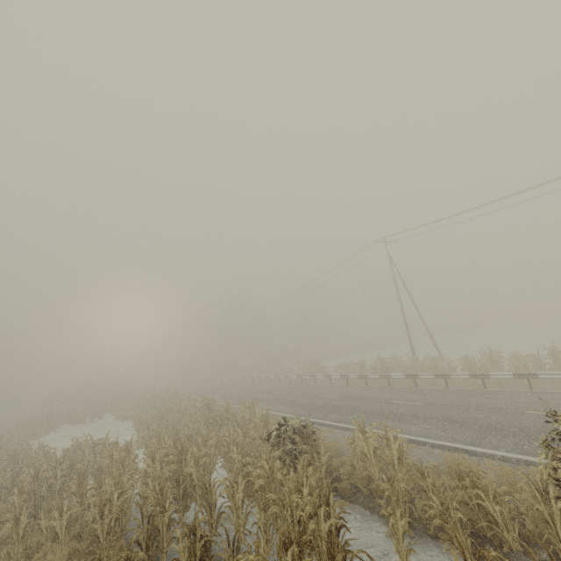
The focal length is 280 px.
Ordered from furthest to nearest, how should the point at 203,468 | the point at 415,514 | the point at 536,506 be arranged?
the point at 203,468, the point at 415,514, the point at 536,506

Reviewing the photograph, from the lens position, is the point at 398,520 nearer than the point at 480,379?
Yes

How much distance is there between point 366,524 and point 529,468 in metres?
4.56

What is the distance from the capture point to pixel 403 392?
17016 millimetres

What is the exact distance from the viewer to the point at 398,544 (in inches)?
224

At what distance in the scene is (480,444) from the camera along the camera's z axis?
9133 mm

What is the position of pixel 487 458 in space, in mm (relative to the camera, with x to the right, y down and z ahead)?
(6305, 5399, 8531)

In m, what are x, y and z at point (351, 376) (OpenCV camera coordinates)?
(5.66, 7.70, 22.50)

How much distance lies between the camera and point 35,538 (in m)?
8.00

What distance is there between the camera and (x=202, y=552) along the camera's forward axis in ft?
19.0

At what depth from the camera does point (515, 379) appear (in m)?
15.9

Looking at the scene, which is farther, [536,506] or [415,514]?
[415,514]

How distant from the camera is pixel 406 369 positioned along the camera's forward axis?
21.4 meters

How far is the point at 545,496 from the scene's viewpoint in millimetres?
4973

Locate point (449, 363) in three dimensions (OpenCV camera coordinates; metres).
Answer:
(12.31, 6.04, 20.47)

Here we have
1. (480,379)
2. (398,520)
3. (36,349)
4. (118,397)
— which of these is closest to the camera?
(398,520)

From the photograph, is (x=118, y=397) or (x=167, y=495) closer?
(x=167, y=495)

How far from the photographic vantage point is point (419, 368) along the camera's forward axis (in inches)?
801

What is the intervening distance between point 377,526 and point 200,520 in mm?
4367
